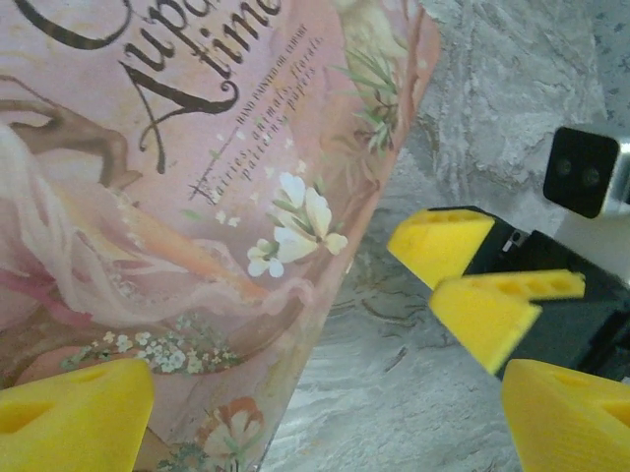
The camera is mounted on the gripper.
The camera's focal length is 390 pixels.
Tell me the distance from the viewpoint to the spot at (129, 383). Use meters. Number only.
0.084
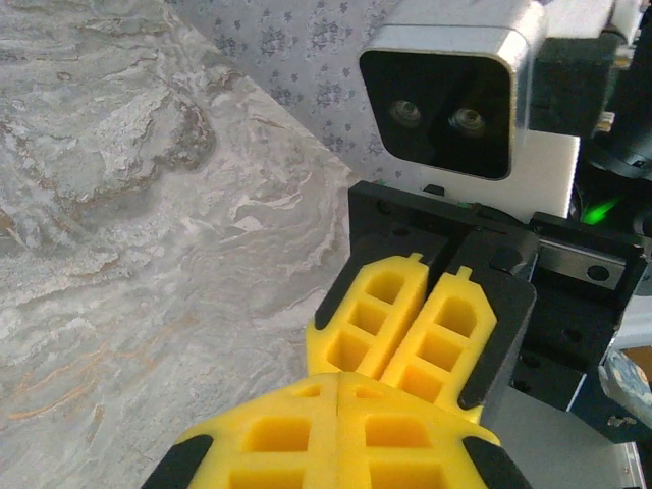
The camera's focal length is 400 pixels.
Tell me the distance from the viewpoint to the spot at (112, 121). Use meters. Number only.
0.405
